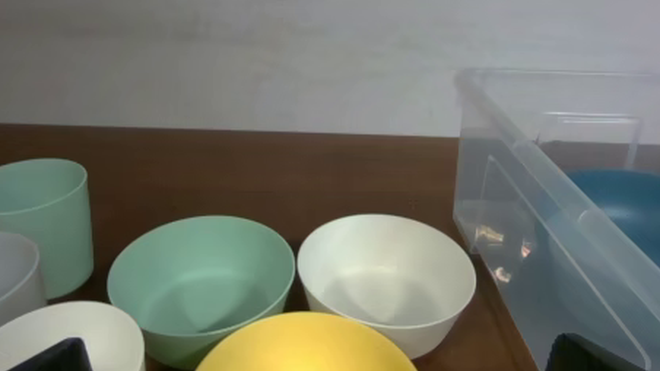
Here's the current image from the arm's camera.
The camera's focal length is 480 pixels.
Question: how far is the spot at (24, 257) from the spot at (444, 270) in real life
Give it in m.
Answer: 0.274

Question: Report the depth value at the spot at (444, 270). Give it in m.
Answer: 0.350

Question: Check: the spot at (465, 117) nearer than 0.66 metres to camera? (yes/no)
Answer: yes

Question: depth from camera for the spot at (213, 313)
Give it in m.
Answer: 0.335

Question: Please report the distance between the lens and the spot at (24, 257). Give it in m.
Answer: 0.269

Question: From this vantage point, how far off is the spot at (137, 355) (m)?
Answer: 0.206

